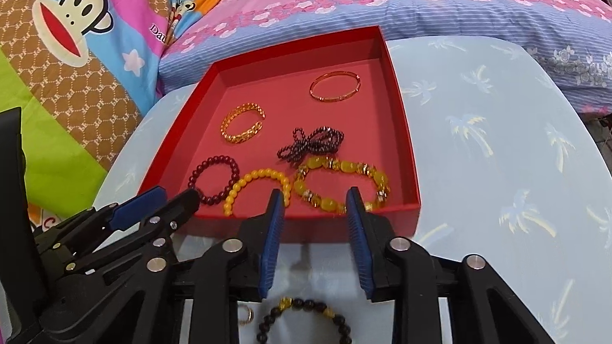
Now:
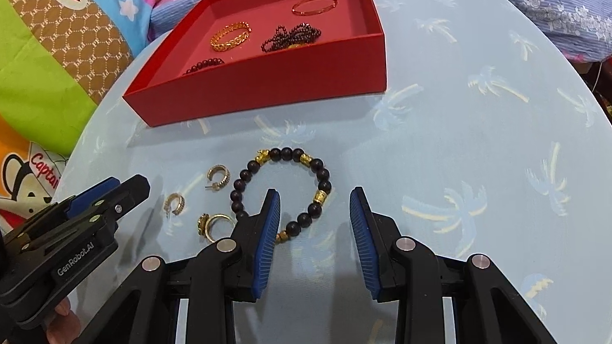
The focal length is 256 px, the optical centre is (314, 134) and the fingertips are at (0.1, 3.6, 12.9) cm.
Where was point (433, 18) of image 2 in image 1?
[468, 114]
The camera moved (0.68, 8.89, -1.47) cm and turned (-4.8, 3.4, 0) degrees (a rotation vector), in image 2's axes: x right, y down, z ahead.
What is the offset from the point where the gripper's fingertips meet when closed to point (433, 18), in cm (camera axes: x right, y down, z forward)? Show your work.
Same point in image 1: (468, 114)
Lens distortion: too large to triangulate
Estimated depth ≈ 23.7 cm
Right of the camera ≈ 13.1 cm
Down from the camera ≈ -12.7 cm
From the fingertips = (right, down, depth) - fingertips = (13.1, -12.7, 23.7) - (0.1, 3.6, 12.9) = (13.0, -16.3, 10.8) cm
Between the fingers? no
